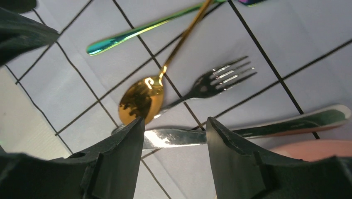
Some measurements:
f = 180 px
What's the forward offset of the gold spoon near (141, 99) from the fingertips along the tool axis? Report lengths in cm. 2.5 centimeters
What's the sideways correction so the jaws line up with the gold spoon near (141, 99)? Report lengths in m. Left 0.032 meters
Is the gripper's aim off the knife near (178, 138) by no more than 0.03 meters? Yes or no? No
